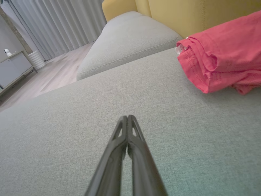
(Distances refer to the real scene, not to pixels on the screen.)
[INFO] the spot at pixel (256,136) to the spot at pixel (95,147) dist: 19.6 cm
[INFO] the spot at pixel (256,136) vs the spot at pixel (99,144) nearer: the spot at pixel (256,136)
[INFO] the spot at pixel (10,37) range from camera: 273.9 cm
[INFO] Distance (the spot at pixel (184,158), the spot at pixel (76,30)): 405.0 cm
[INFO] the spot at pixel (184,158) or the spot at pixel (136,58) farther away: the spot at pixel (136,58)
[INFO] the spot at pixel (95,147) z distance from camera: 18.8 cm
